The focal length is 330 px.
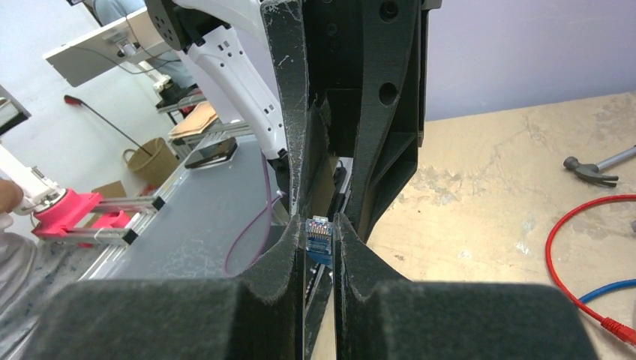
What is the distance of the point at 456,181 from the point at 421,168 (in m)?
0.07

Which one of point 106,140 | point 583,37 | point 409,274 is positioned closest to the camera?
point 409,274

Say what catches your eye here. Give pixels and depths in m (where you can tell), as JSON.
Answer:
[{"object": "hammer", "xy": [592, 169], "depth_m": 0.438}, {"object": "red cable", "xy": [549, 253]}]

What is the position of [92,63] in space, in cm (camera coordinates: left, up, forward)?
(78.2, 40.9, 108.7)

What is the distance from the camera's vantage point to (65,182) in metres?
2.15

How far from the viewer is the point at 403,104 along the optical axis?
0.16 meters

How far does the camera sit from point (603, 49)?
0.54 metres

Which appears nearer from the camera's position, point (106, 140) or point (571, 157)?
point (571, 157)

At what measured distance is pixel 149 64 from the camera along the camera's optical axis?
5.259ft

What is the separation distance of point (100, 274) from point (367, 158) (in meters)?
0.79

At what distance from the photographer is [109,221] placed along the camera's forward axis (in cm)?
85.0

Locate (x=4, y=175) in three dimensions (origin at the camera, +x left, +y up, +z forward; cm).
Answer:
(79.4, 2.2, 80.2)

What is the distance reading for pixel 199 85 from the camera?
1106mm

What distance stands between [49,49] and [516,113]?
269.1cm

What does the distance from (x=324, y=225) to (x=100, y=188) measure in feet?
8.48

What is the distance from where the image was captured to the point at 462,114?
696mm

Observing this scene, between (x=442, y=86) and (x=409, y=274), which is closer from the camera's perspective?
(x=409, y=274)

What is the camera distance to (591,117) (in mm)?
527
